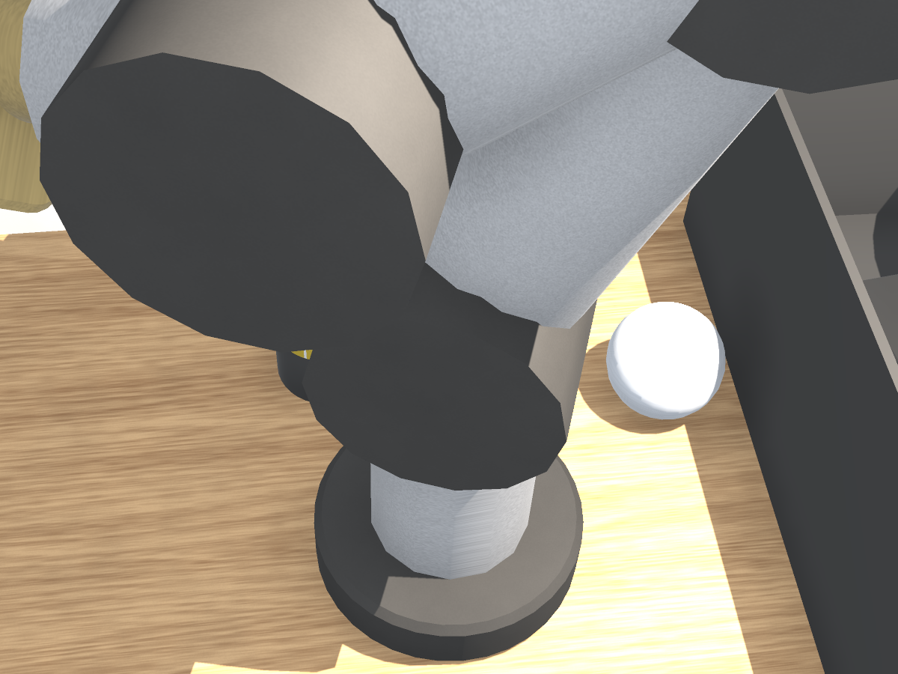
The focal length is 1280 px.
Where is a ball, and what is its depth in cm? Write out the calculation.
Position in the image: (665, 360)
Opposite edges: (606, 360), (725, 360)
Size in pixels = 725 − 606 = 119 px
True size ≈ 6.5 cm
Depth = focal length × true size ÷ size in pixels = 1280 × 6.5 ÷ 119 = 69.9 cm
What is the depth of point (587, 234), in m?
0.433
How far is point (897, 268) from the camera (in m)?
0.822
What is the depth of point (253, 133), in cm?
31.0
